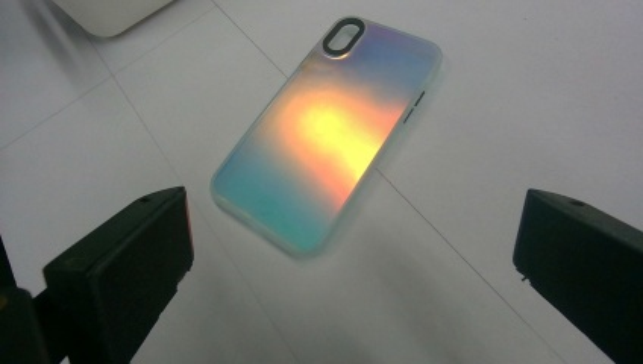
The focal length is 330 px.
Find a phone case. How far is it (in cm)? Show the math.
Position in the image: (326, 137)
Edge pixels: (256, 231), (391, 29)
Span in pixels = √((391 − 256)² + (231 − 29)²) = 243 px
Physical span ≈ 14.6 cm
Distance = focal length × physical span / span in pixels = 330 × 14.6 / 243 = 19.8 cm
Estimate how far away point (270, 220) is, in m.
0.17
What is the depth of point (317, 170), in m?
0.18
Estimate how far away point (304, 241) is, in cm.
16.6
